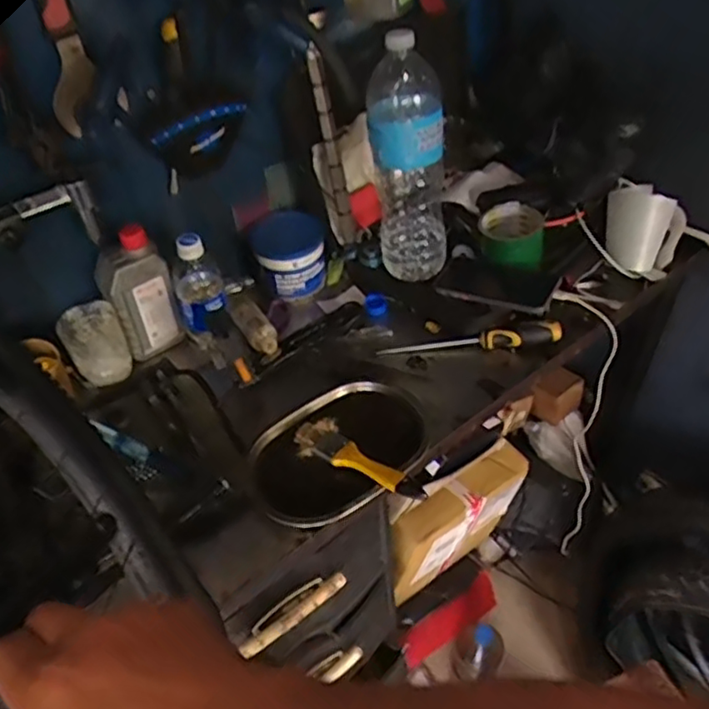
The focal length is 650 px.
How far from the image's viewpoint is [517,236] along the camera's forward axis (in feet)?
3.039

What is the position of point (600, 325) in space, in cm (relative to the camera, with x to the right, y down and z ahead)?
(31.1, -3.7, 83.0)

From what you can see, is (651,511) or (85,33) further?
(651,511)

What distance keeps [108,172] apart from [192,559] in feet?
1.475

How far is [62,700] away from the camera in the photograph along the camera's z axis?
0.253m

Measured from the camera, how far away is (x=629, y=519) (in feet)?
3.940

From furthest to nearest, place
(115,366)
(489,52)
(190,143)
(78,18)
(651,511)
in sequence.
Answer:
(651,511)
(489,52)
(115,366)
(190,143)
(78,18)

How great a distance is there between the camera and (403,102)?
0.737 meters

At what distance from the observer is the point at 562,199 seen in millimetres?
944

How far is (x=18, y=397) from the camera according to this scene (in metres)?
0.531

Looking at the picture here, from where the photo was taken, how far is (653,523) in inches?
44.30

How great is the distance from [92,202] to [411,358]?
1.414ft

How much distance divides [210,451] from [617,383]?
0.819 m

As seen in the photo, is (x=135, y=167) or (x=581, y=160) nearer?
(x=135, y=167)

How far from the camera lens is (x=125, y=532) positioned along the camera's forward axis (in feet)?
1.936

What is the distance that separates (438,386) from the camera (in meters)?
0.823

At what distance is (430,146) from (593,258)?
0.307 metres

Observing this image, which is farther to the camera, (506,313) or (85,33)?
(506,313)

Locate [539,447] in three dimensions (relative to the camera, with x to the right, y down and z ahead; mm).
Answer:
(354, 179, 1254)

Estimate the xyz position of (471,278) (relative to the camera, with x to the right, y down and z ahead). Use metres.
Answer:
(0.164, -0.106, 0.918)

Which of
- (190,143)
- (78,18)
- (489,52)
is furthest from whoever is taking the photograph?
(489,52)

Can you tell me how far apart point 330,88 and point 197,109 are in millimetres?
168

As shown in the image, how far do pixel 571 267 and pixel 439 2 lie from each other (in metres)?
0.429
